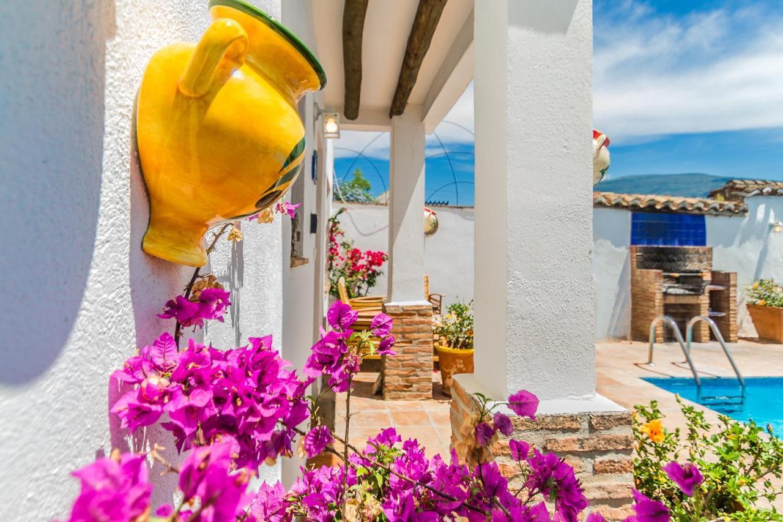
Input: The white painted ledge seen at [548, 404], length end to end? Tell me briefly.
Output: Around 1.7 ft, longest side.
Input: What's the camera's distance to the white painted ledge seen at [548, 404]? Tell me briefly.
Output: Maybe 4.9 ft.
